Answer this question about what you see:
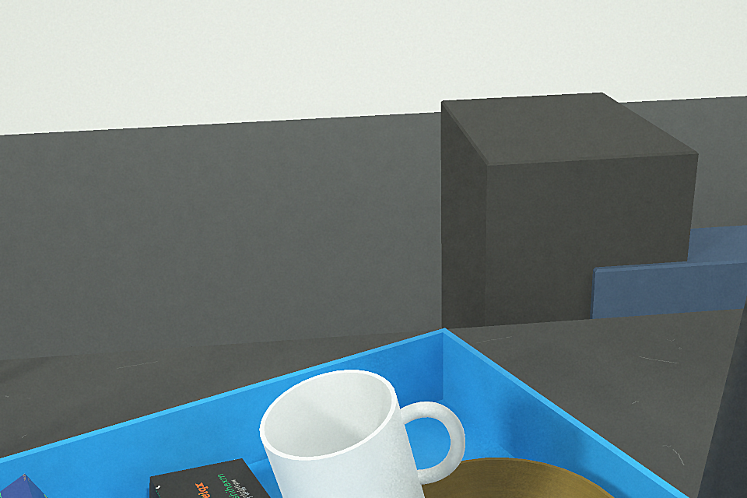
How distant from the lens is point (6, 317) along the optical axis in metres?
2.637

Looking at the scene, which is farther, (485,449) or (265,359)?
(265,359)

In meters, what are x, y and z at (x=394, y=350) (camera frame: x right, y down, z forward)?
(0.019, 0.092, 0.804)

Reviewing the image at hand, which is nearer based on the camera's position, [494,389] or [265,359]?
[494,389]

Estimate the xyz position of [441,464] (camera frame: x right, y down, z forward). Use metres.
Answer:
(0.045, 0.144, 0.594)

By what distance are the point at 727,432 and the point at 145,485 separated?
59.9 centimetres

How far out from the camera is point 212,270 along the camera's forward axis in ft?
9.570

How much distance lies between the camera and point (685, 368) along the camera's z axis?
0.897 m

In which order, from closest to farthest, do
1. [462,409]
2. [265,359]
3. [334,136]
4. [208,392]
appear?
[462,409] → [208,392] → [265,359] → [334,136]

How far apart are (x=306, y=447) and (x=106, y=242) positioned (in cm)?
273.2

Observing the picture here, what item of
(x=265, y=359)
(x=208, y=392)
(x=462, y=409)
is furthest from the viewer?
(x=265, y=359)

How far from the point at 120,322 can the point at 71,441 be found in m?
1.966

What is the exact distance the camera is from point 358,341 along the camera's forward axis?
0.975m

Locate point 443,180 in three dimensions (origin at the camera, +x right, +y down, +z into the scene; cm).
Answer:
(15.0, -14.9, 191.7)

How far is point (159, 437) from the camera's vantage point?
714 millimetres

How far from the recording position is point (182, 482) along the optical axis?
68.7cm

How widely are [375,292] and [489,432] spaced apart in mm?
1923

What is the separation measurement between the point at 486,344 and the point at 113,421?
0.391 metres

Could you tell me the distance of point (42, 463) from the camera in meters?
0.671

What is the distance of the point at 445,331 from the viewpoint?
0.826m

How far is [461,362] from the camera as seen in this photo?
0.806 metres

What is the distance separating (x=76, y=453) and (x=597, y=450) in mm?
395
